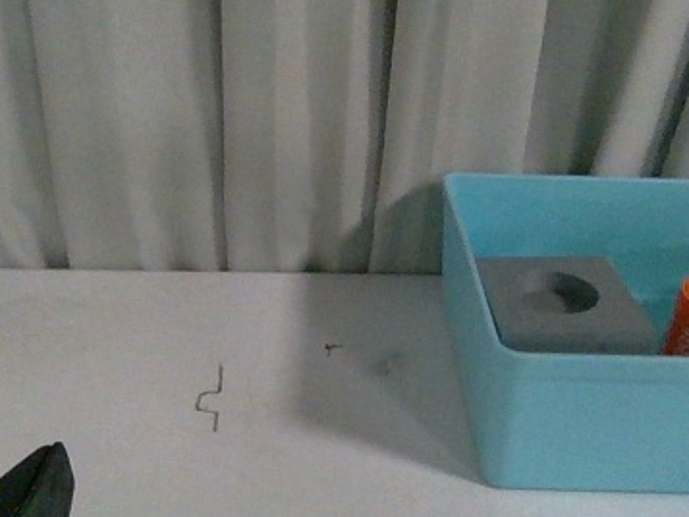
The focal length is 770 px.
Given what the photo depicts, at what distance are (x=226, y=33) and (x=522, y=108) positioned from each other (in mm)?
223

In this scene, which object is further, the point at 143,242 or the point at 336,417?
the point at 143,242

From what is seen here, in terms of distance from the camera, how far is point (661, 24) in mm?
564

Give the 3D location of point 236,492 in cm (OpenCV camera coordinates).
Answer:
(-6.3, 13.6, 44.0)

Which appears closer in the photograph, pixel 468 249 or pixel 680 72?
pixel 468 249

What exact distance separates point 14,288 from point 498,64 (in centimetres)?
41.5

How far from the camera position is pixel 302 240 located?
641mm

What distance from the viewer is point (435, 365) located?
551 millimetres

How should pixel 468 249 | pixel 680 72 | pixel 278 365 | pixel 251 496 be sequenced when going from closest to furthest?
pixel 251 496, pixel 468 249, pixel 278 365, pixel 680 72

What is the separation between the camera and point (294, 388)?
523 millimetres

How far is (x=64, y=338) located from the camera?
0.558 meters

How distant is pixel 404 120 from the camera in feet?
1.879

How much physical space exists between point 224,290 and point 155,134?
0.447 ft

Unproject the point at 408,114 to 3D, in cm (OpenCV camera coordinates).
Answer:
(4.6, -10.4, 56.9)

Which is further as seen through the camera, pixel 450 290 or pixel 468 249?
pixel 450 290

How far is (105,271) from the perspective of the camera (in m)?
0.644

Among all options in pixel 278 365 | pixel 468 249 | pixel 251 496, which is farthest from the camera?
pixel 278 365

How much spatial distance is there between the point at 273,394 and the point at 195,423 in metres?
0.057

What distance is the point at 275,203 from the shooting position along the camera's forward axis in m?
0.615

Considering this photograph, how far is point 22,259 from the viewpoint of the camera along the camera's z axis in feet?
2.076

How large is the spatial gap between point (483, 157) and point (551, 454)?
249 millimetres

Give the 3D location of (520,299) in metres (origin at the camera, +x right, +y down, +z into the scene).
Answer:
(0.108, 0.026, 0.483)

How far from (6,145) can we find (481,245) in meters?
0.380
